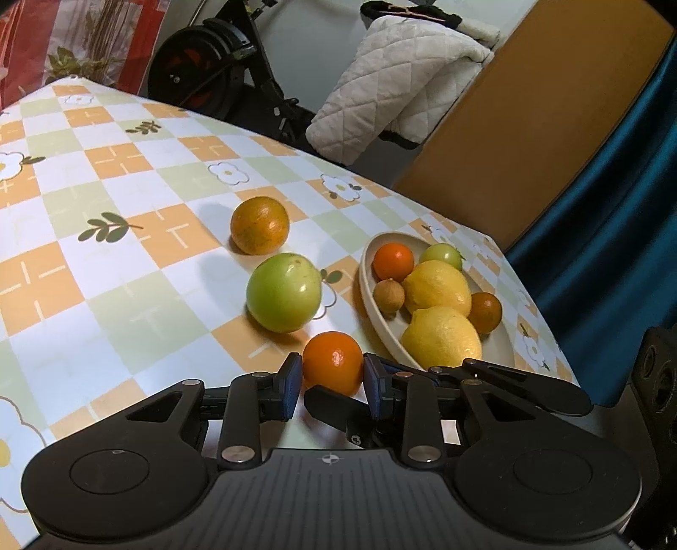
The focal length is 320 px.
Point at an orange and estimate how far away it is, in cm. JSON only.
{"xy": [259, 224], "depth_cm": 21.2}
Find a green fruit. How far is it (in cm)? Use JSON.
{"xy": [285, 287], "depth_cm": 17.7}
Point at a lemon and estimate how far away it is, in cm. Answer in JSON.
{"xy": [440, 336], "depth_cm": 20.6}
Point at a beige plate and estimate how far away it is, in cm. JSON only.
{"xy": [497, 348], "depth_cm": 31.2}
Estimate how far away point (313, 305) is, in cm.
18.8
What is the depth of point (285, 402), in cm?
10.6
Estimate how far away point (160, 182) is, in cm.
23.5
